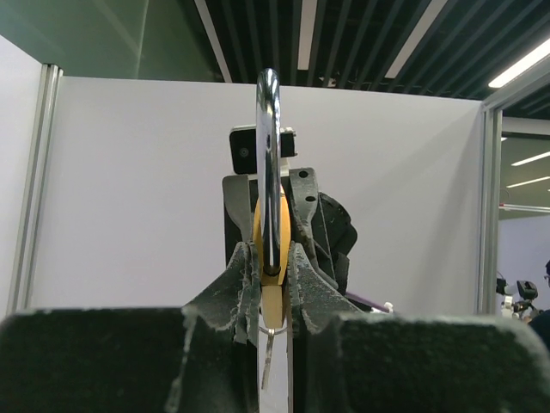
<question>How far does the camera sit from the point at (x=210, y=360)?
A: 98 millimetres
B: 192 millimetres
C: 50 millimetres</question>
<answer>C</answer>
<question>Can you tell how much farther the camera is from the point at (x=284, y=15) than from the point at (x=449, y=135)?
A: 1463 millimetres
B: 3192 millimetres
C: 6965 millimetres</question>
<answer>A</answer>
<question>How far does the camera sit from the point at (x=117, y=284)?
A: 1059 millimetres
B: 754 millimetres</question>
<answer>B</answer>
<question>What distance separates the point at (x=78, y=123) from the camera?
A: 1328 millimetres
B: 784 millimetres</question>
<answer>B</answer>
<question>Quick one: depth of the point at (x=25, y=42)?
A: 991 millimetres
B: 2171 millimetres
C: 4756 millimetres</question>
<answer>A</answer>
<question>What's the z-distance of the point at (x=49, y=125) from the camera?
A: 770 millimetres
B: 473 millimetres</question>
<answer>A</answer>
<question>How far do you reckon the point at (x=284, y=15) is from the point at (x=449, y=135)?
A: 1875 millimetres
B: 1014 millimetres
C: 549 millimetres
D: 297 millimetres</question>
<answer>A</answer>
